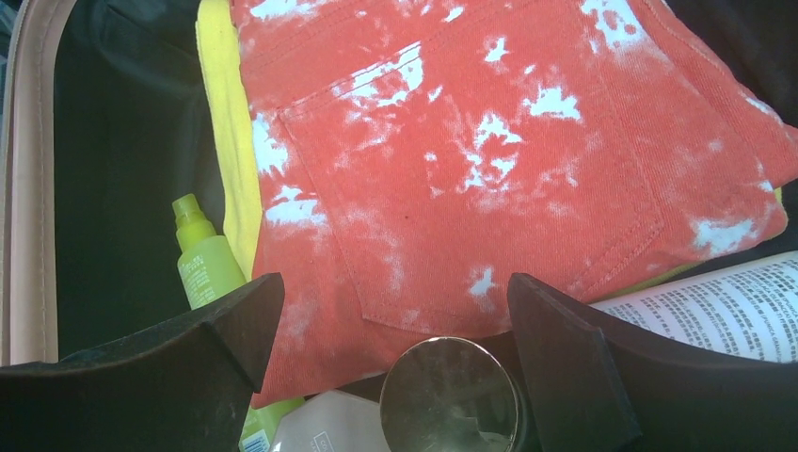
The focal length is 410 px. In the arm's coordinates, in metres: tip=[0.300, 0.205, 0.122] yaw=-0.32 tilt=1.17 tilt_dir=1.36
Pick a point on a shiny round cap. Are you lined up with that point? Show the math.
Shiny round cap: at (450, 405)
Where the gripper would land if lowered straight down: (410, 291)
Error right in the image ≈ 0.016 m
Error up in the image ≈ -0.045 m
Image right, in the arm's axes = (cos(yaw), sin(yaw)) = (cos(-0.32), sin(-0.32)) = (0.949, -0.315)
Image up, in the arm's axes = (-sin(yaw), cos(yaw)) = (0.315, 0.949)
Move = error right * image right + error up * image up = 0.016 * (0.949, -0.315) + (-0.045) * (0.315, 0.949) = (0.001, -0.048) m
New position = tip + move = (0.300, 0.205) + (0.001, -0.048) = (0.301, 0.157) m
Distance to move = sqrt(0.001^2 + (-0.048)^2) = 0.048 m
Lined up (within 0.02 m)? 0.048 >= 0.02, so no
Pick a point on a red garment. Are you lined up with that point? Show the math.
Red garment: at (497, 138)
Where the gripper would land if lowered straight down: (410, 291)
Error right in the image ≈ 0.041 m
Error up in the image ≈ 0.069 m
Image right, in the arm's axes = (cos(yaw), sin(yaw)) = (cos(-0.32), sin(-0.32)) = (0.949, -0.315)
Image up, in the arm's axes = (-sin(yaw), cos(yaw)) = (0.315, 0.949)
Move = error right * image right + error up * image up = 0.041 * (0.949, -0.315) + 0.069 * (0.315, 0.949) = (0.061, 0.053) m
New position = tip + move = (0.300, 0.205) + (0.061, 0.053) = (0.361, 0.258) m
Distance to move = sqrt(0.061^2 + 0.053^2) = 0.081 m
Lined up (within 0.02 m)? 0.081 >= 0.02, so no
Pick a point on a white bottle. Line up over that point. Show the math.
White bottle: at (724, 311)
Where the gripper would land if lowered straight down: (410, 291)
Error right in the image ≈ 0.115 m
Error up in the image ≈ -0.013 m
Image right, in the arm's axes = (cos(yaw), sin(yaw)) = (cos(-0.32), sin(-0.32)) = (0.949, -0.315)
Image up, in the arm's axes = (-sin(yaw), cos(yaw)) = (0.315, 0.949)
Move = error right * image right + error up * image up = 0.115 * (0.949, -0.315) + (-0.013) * (0.315, 0.949) = (0.105, -0.049) m
New position = tip + move = (0.300, 0.205) + (0.105, -0.049) = (0.405, 0.156) m
Distance to move = sqrt(0.105^2 + (-0.049)^2) = 0.116 m
Lined up to begin with (within 0.02 m)? 0.116 >= 0.02, so no
